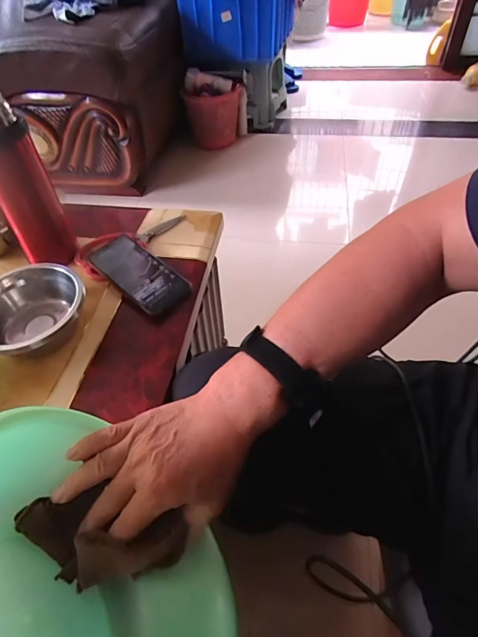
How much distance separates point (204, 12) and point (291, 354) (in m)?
2.02

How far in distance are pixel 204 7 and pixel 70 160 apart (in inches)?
37.82

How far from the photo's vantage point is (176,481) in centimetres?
29.7

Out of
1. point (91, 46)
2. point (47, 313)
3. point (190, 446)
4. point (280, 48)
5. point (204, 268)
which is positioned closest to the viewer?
point (190, 446)

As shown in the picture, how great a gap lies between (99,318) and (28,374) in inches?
4.48

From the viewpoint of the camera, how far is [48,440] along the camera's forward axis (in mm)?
318

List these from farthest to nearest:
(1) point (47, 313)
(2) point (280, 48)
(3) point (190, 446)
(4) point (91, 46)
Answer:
(2) point (280, 48)
(4) point (91, 46)
(1) point (47, 313)
(3) point (190, 446)

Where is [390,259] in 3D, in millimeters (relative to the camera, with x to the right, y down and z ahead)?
(117, -46, 299)

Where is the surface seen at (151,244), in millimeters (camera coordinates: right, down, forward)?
(-140, -119, 609)

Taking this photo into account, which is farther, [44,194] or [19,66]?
[19,66]

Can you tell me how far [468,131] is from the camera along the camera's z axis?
6.637ft

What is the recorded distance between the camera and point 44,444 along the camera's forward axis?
316 millimetres

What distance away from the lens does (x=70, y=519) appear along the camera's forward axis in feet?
1.09

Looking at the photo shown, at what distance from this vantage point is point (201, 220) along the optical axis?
64.7 cm

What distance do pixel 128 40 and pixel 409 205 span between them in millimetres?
1420

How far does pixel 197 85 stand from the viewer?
1.71m

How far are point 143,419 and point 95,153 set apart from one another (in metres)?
1.47

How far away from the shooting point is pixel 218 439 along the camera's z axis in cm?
30.9

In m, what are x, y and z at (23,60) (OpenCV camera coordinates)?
(-0.776, -0.929, 1.290)

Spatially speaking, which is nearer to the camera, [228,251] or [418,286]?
[418,286]

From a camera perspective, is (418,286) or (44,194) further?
(44,194)

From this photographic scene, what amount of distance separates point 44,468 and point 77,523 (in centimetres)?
5.3

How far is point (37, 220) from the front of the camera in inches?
21.16
